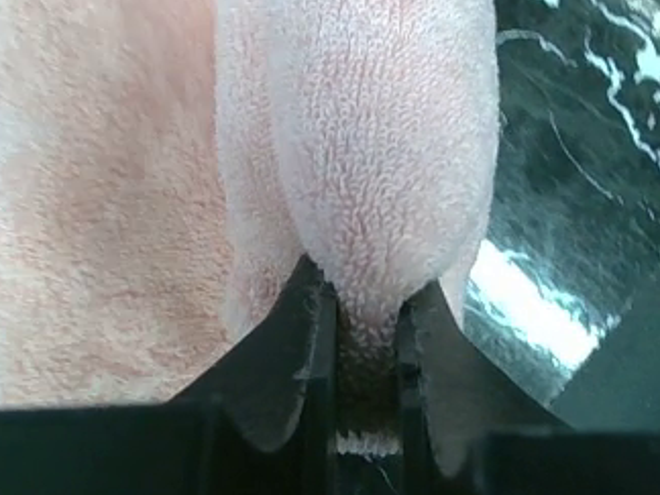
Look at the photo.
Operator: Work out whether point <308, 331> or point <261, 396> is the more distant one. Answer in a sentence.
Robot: Between point <308, 331> and point <261, 396>, the greater distance from the camera belongs to point <308, 331>.
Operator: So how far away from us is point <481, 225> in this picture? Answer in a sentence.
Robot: Point <481, 225> appears at a camera distance of 138 millimeters.
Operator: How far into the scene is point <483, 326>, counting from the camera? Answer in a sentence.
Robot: The depth of point <483, 326> is 196 millimeters.
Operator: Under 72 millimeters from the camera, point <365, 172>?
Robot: No
